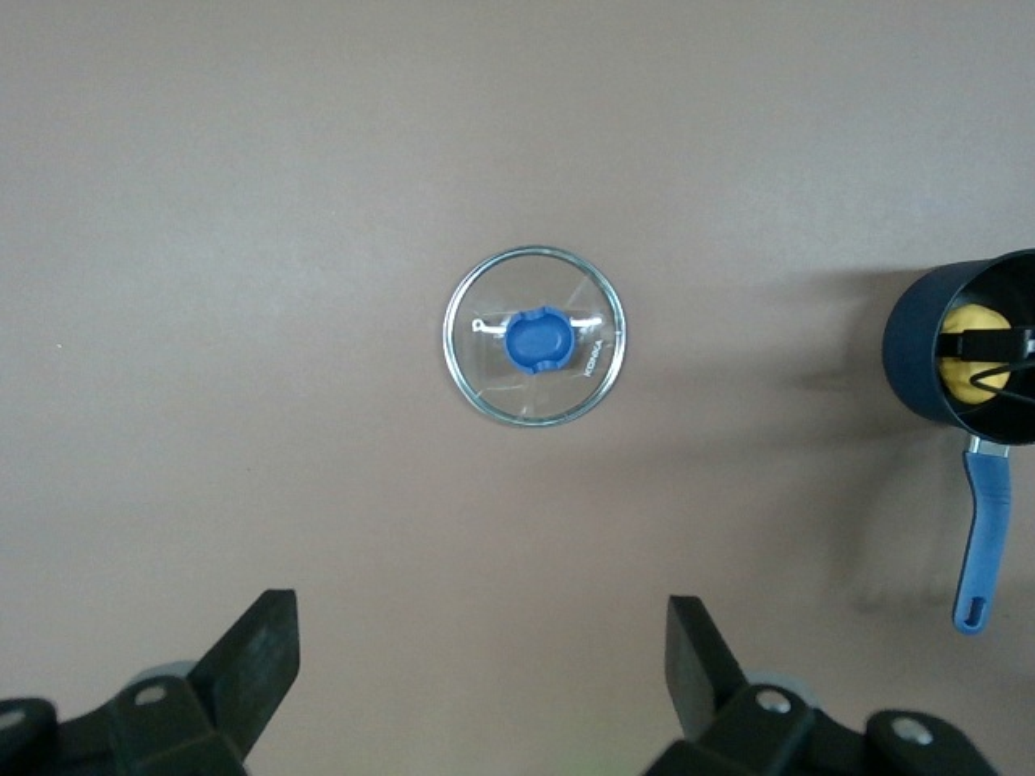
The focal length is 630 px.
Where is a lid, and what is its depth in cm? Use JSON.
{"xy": [534, 335], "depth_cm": 54.5}
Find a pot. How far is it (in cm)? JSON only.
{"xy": [930, 348], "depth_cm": 53.8}
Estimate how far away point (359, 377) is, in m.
0.599
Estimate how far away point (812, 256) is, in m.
0.600
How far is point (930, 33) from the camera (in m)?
0.577
